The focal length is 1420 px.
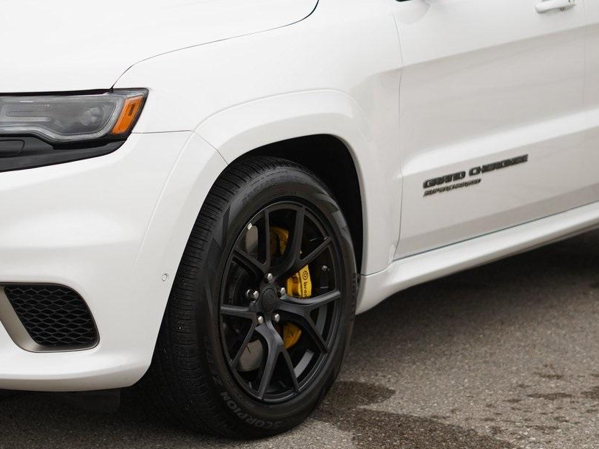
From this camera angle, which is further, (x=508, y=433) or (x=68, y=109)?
(x=508, y=433)

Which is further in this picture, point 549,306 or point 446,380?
point 549,306

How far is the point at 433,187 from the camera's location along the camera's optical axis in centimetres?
471

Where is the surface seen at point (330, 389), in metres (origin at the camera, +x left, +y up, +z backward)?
(-0.09, -0.51, -4.46)

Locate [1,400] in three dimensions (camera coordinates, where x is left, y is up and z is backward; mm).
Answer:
(950, -560, -4540)

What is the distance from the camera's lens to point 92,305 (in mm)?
3695

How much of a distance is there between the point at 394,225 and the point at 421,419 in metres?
0.62

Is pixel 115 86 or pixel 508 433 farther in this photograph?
pixel 508 433

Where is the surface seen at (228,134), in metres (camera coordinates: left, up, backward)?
(0.20, 0.25, -3.89)

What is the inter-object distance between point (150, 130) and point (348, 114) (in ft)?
2.62

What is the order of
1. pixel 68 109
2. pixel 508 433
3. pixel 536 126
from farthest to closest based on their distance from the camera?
pixel 536 126 → pixel 508 433 → pixel 68 109

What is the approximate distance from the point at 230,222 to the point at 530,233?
5.59 feet

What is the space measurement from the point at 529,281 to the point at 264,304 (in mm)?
2441

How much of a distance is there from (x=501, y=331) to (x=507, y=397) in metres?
0.82

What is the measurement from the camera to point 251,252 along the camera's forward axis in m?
4.13

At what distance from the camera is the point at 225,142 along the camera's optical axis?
12.7 feet

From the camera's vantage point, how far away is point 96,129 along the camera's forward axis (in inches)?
145

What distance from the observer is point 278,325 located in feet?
14.0

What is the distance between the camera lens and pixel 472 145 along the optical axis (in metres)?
4.85

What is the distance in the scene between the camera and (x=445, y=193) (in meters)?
4.77

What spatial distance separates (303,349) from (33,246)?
3.48 feet

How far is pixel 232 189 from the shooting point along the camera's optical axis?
3.97 meters

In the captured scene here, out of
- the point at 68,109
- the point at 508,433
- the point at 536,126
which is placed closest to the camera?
the point at 68,109
